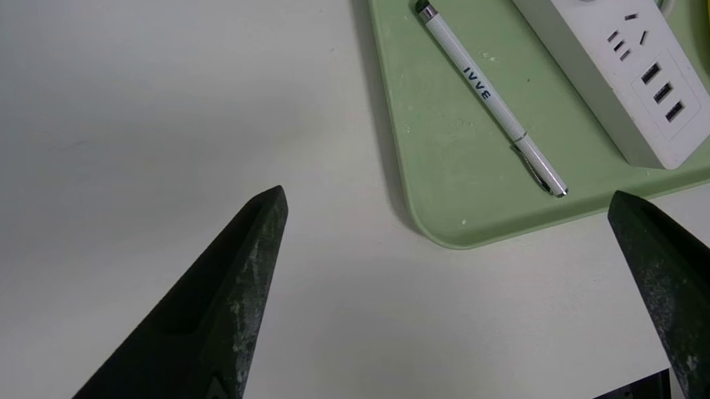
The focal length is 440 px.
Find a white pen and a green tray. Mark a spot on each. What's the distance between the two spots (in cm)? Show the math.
White pen: at (529, 151), depth ≈ 25.6 cm
Green tray: at (477, 202), depth ≈ 25.8 cm
Offset in the image plane ≈ 4.2 cm
Depth offset = 25.8 - 25.6 = 0.2 cm
Total distance = √(offset in the image plane² + depth offset²) = √(4.2² + 0.2²) = 4.2 cm
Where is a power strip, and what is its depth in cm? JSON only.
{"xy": [606, 37], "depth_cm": 23.0}
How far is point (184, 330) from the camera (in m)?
0.075
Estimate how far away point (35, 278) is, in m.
0.200
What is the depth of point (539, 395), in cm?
29.9
